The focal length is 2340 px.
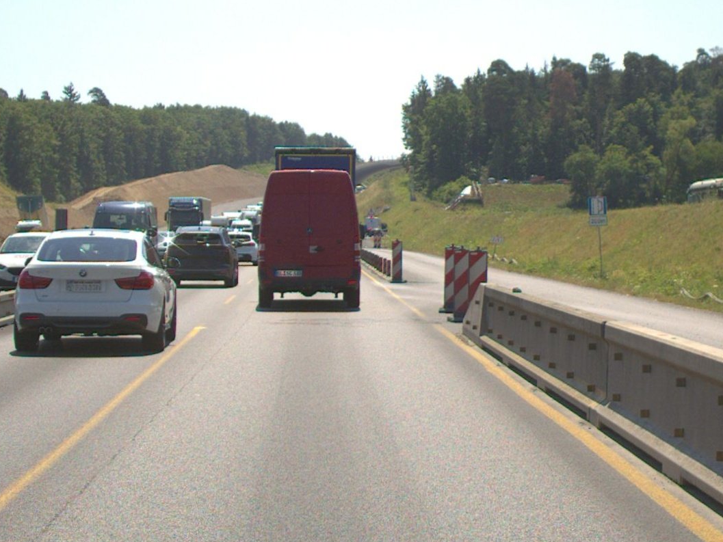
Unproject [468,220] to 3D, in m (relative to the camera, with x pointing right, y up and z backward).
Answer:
(1.97, 0.92, -43.14)

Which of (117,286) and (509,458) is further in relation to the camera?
(117,286)

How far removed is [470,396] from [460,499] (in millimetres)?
7928

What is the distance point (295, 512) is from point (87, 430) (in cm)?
522

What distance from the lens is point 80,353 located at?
2745 centimetres

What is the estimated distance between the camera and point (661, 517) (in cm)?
1234

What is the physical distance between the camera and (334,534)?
11.6 meters

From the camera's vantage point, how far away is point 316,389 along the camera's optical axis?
21713 mm

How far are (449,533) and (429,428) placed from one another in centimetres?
608

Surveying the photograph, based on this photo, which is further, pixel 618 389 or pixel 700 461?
pixel 618 389

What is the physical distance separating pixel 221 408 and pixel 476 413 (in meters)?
2.17

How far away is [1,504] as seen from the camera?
42.0 feet

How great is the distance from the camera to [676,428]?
1542cm

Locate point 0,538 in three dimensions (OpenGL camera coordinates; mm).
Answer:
(-1757, -1295, -11411)

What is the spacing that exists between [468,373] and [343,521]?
12476 millimetres

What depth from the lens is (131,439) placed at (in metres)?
17.1

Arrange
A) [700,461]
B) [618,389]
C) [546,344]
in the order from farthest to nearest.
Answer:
[546,344] > [618,389] > [700,461]

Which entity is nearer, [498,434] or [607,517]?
[607,517]

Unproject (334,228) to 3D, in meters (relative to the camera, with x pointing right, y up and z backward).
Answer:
(-0.51, 0.78, -43.53)

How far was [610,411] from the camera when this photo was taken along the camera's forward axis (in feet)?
59.4

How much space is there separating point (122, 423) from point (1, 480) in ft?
13.6

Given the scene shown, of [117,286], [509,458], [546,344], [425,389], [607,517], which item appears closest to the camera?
[607,517]

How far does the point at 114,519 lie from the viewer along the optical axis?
12.3 metres
